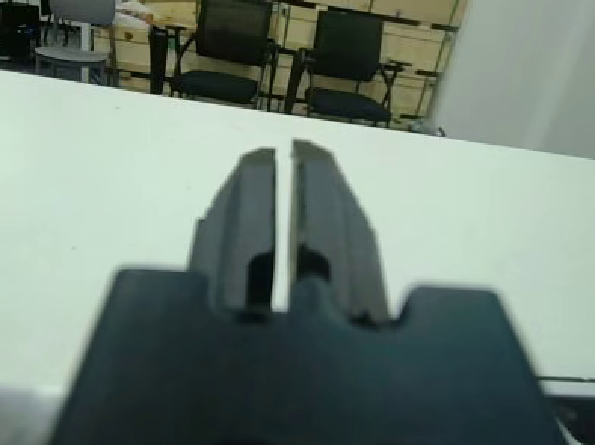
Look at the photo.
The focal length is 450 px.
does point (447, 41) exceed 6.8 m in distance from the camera no
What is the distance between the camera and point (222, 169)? about 0.44 m
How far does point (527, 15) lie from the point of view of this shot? about 2.54 m
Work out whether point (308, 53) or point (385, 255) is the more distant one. point (308, 53)
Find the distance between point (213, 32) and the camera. about 2.63 m
